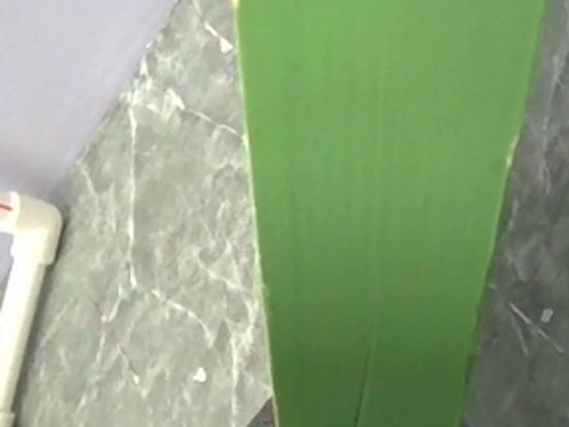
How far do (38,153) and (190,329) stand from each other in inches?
9.66

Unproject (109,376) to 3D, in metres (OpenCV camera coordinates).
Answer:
(-0.129, 0.124, 0.657)

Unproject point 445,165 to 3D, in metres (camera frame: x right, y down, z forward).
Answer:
(0.014, -0.004, 0.071)

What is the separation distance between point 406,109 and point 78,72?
2.315 feet

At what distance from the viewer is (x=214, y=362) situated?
58.3 cm

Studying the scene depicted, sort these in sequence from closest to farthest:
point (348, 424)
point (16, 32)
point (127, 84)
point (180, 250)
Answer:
point (348, 424)
point (180, 250)
point (16, 32)
point (127, 84)

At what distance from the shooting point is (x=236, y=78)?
66.0 centimetres

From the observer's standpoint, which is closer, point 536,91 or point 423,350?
point 423,350

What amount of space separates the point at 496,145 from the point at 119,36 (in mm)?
703

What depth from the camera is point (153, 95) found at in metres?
0.73

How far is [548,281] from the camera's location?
429 mm

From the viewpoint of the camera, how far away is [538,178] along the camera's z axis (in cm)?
45.2

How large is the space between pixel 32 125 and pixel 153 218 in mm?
148

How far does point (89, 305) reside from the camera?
2.298 ft

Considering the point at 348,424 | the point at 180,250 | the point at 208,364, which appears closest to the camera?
the point at 348,424

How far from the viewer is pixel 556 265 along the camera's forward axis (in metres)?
0.43

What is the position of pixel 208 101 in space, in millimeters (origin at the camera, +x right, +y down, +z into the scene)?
(-54, -82, 674)

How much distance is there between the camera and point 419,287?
0.08 m

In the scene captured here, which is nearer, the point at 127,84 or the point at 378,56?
the point at 378,56

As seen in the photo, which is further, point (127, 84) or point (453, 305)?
point (127, 84)

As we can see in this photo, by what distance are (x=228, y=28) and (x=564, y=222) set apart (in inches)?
13.56

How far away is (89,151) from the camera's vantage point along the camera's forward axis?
0.77 m
